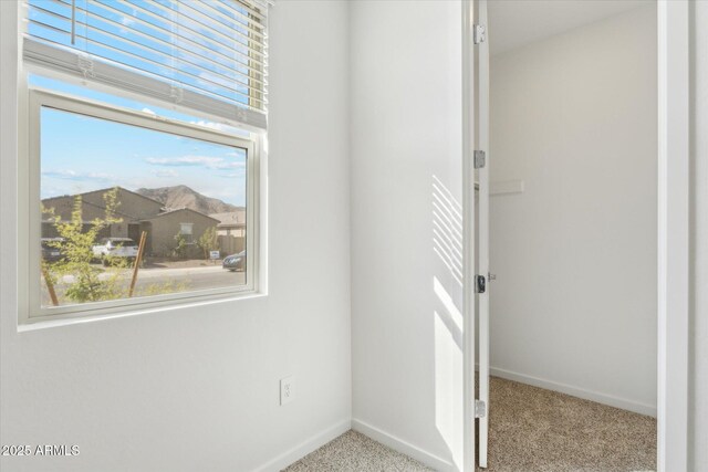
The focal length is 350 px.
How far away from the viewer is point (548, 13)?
2.50 m

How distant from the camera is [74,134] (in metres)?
1.23

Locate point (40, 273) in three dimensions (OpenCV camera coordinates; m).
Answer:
(-1.03, 0.12, 1.15)

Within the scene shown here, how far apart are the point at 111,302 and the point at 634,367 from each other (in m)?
3.08

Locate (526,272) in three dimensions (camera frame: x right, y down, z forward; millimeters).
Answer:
(1412, 300, 2877)

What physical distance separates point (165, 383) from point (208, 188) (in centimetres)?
82

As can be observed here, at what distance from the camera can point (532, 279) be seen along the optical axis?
2842 millimetres

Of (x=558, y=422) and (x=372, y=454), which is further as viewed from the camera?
(x=558, y=422)

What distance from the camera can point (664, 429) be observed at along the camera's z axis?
3.69 feet

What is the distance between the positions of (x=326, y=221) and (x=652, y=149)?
2.21 m

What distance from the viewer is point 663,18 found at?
1.16m

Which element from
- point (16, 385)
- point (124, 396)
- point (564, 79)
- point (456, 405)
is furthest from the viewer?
point (564, 79)

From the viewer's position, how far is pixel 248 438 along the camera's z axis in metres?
1.62

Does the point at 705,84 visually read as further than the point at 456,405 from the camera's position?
No

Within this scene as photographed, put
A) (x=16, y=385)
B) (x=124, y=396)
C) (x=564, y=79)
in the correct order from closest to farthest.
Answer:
(x=16, y=385) < (x=124, y=396) < (x=564, y=79)

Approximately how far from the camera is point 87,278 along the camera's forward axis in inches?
49.2

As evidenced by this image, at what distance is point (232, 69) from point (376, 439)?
208cm

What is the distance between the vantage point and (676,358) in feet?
3.65

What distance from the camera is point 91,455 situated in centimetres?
117

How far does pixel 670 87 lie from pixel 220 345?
1.91 m

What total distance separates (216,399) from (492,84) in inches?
125

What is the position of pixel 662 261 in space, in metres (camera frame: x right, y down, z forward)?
(1.02, 0.08, 1.16)

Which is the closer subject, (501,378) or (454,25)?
(454,25)
